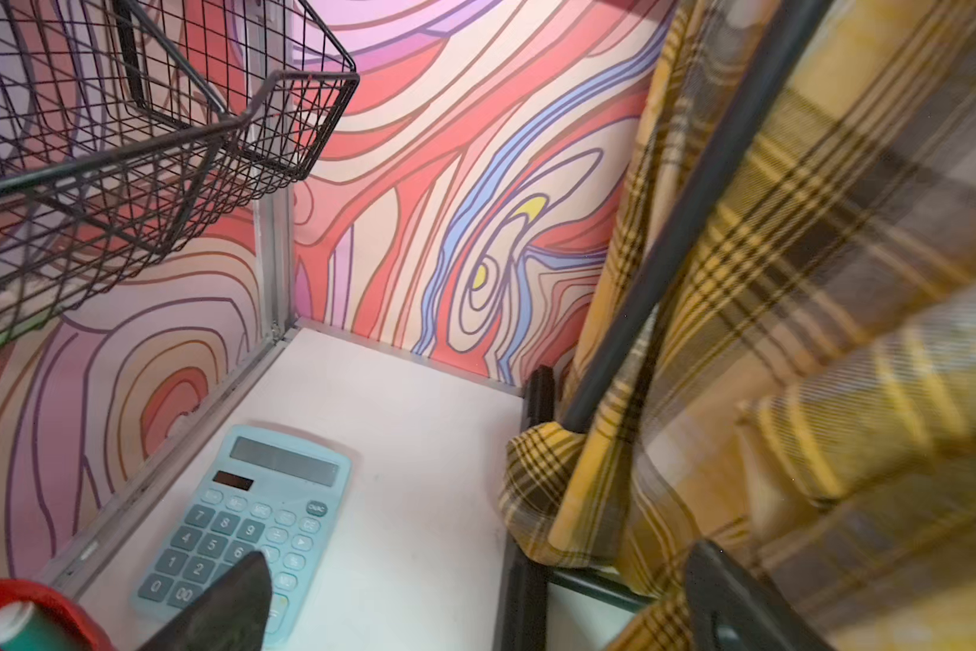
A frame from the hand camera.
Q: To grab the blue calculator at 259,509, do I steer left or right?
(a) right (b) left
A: (b) left
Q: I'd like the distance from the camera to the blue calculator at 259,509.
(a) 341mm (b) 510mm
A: (a) 341mm
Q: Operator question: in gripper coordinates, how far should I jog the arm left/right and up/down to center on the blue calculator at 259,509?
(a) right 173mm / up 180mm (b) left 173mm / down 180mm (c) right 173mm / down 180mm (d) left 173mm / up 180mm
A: (b) left 173mm / down 180mm
